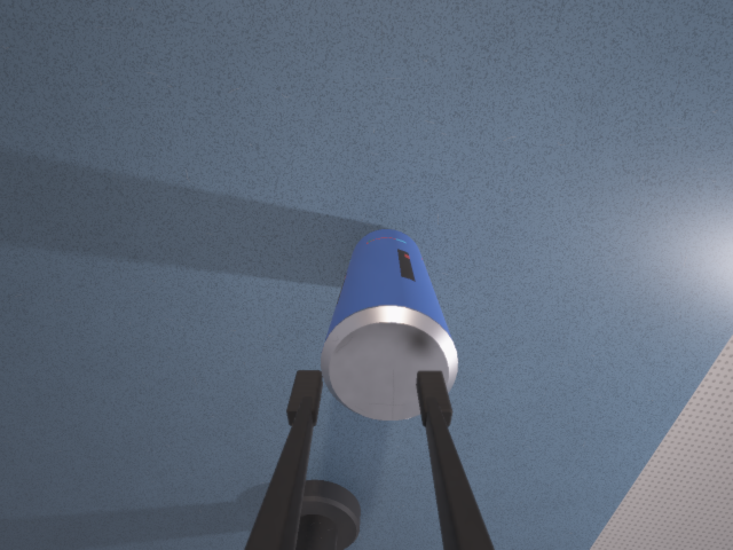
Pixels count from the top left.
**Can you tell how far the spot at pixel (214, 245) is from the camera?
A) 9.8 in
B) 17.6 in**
A

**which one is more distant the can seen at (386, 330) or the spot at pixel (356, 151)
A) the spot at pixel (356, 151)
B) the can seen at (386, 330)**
A

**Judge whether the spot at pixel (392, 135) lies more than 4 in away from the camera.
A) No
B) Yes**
B

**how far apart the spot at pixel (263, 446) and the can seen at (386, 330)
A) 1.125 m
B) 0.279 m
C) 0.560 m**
B

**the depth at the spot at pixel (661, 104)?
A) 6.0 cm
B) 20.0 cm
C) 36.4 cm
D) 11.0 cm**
B

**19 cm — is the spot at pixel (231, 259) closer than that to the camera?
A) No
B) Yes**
A

